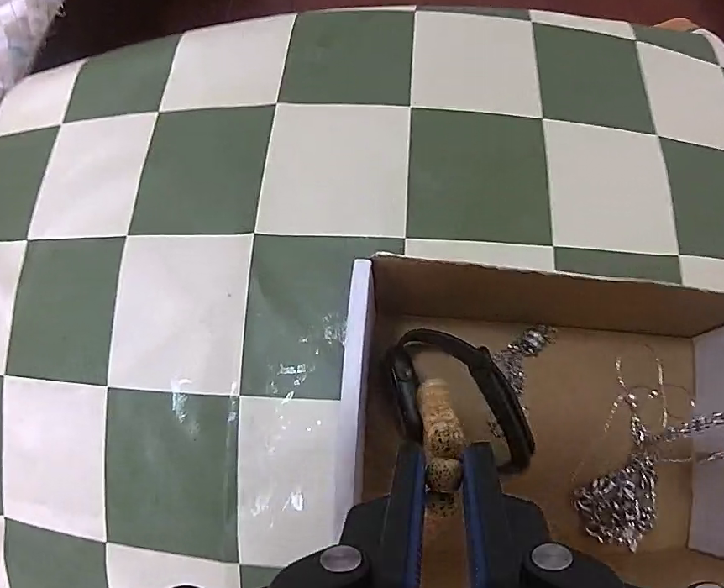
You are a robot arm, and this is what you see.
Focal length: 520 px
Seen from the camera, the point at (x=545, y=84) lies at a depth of 28.1 centimeters.
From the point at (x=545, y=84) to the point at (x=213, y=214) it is 20.7 centimeters.
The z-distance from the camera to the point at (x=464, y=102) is 27.9 centimeters.
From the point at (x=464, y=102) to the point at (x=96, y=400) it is 26.0 centimeters.
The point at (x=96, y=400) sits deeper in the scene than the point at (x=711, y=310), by 5.2 centimeters.
